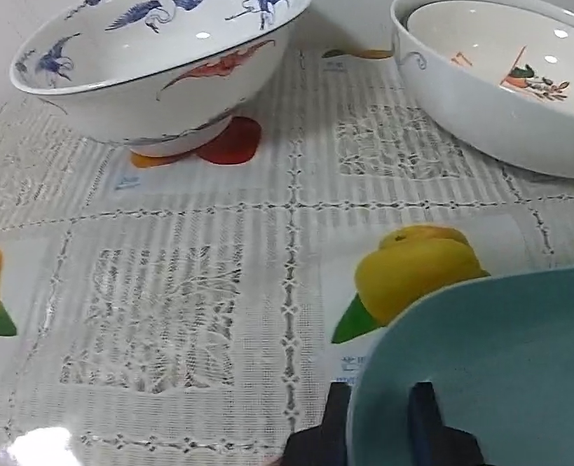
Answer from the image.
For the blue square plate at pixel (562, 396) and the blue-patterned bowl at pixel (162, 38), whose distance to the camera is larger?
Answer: The blue-patterned bowl
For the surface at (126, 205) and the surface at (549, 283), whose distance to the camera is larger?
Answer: The surface at (126, 205)
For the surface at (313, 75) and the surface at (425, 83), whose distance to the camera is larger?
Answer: The surface at (313, 75)
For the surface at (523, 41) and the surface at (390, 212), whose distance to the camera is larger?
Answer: The surface at (523, 41)
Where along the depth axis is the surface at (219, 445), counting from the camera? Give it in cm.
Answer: Roughly 14.4 centimeters
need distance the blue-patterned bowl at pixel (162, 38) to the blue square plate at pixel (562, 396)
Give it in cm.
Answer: Roughly 32.5 centimeters
